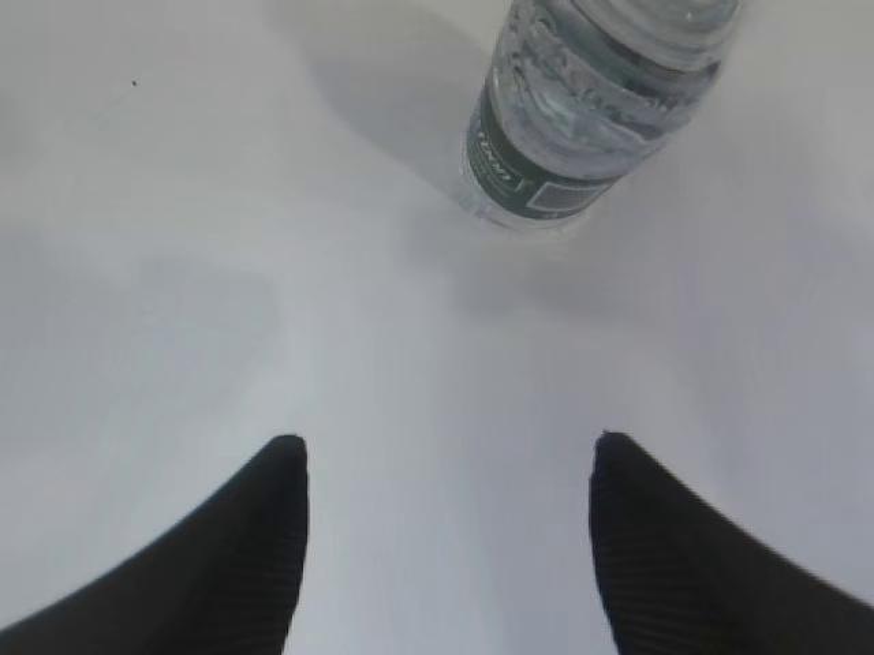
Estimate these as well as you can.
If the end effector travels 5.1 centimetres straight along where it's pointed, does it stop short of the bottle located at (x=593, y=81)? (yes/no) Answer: yes
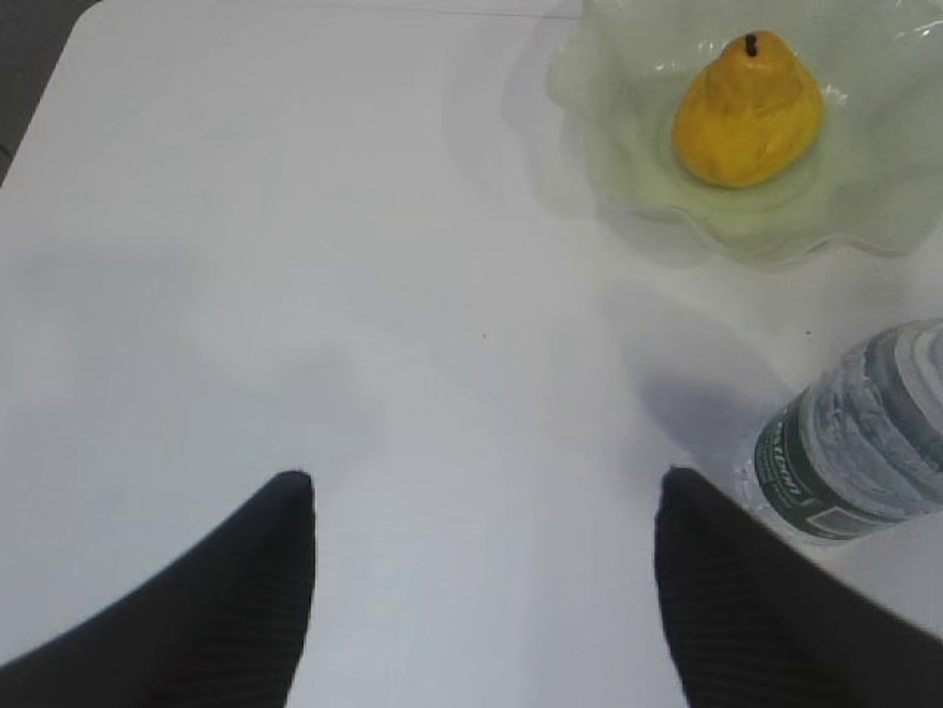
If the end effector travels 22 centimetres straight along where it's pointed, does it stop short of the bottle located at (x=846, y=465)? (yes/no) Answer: no
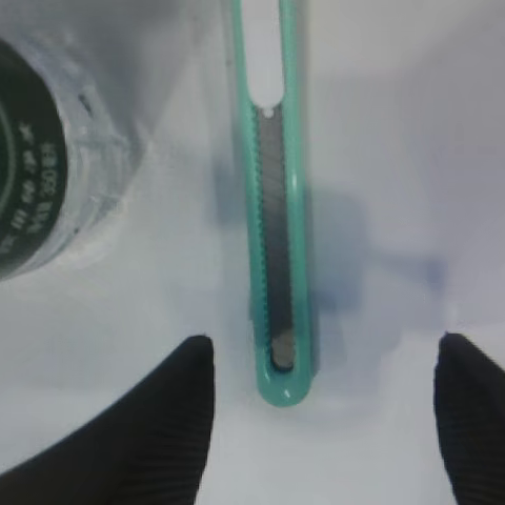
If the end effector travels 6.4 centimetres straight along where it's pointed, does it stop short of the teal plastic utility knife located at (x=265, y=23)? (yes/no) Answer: no
